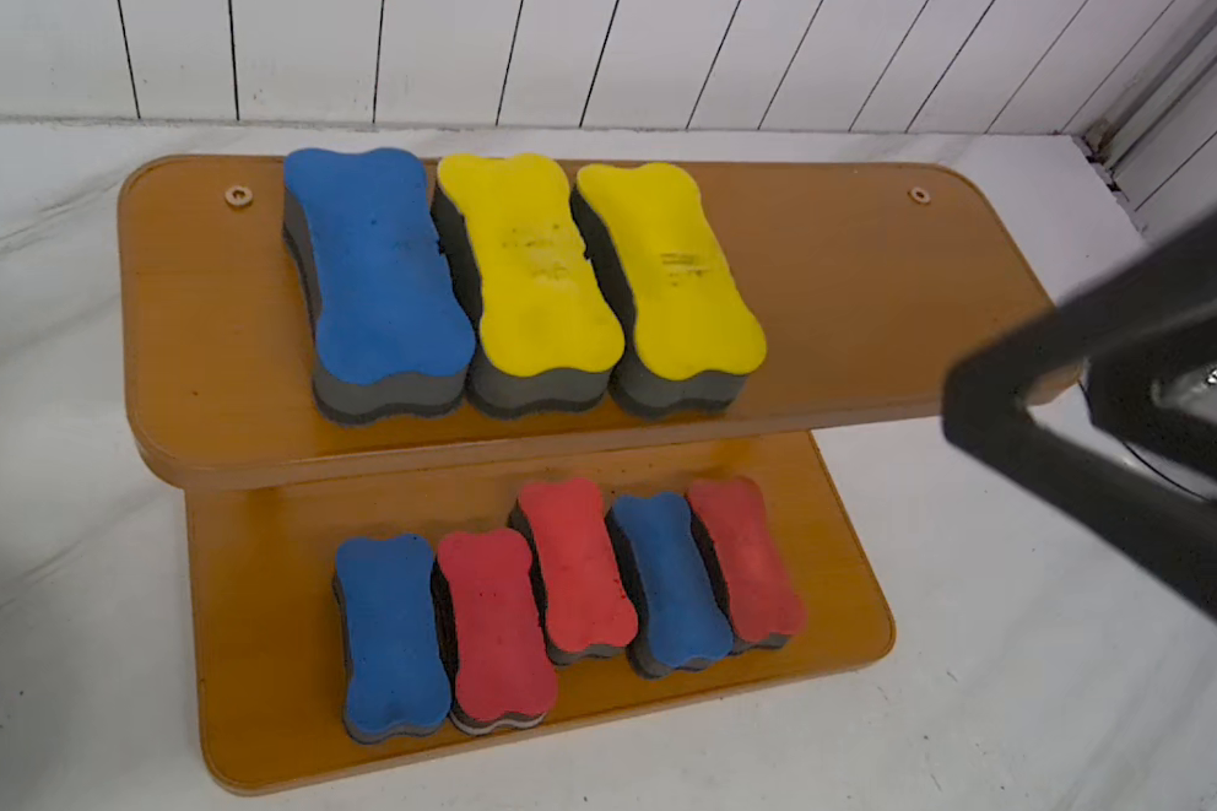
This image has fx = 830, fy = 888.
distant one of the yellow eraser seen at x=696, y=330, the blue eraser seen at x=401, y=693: blue eraser
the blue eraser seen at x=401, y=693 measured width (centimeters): 3.3
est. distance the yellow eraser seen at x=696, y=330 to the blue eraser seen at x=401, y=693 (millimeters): 153
